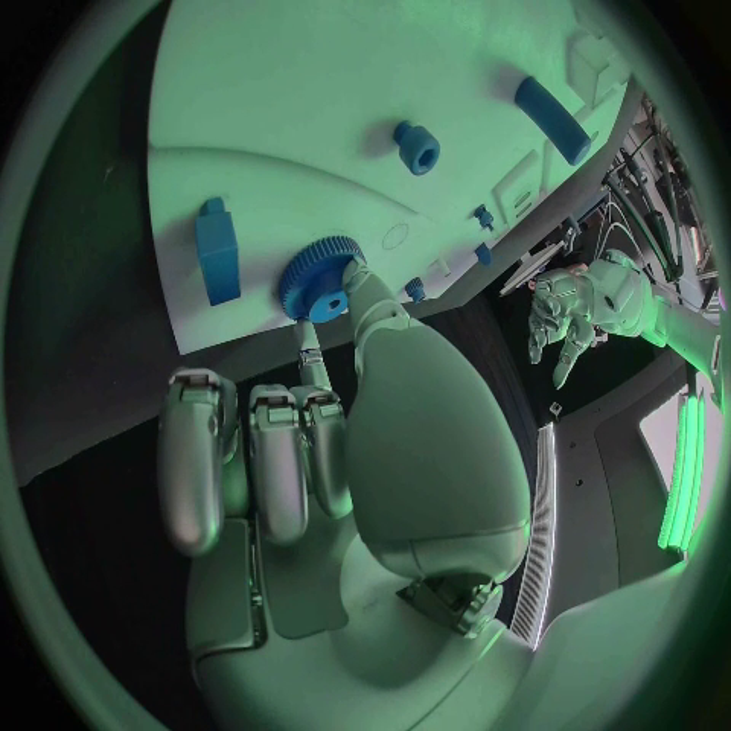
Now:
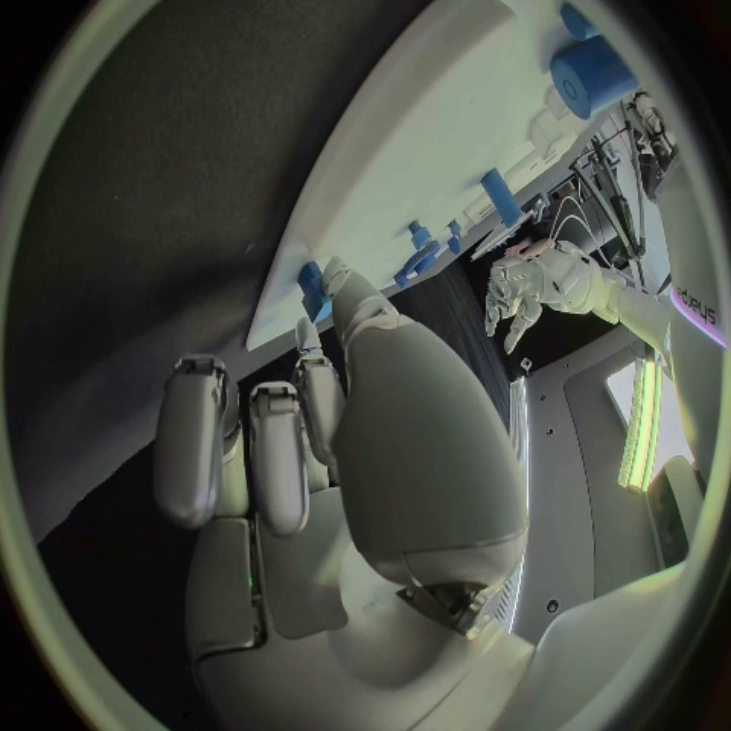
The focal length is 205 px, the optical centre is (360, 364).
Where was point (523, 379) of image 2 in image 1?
[551, 426]
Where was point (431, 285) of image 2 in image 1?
[456, 318]
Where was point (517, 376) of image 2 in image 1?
[545, 422]
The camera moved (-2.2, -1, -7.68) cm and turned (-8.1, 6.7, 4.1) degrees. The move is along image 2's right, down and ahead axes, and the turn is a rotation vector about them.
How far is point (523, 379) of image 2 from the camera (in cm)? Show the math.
Match in image 1: (551, 426)
Lens distortion: too large to triangulate
Depth by eye ≈ 274.4 cm
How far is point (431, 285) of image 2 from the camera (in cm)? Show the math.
Match in image 1: (456, 318)
Lens distortion: too large to triangulate
Depth by eye ≈ 142.2 cm
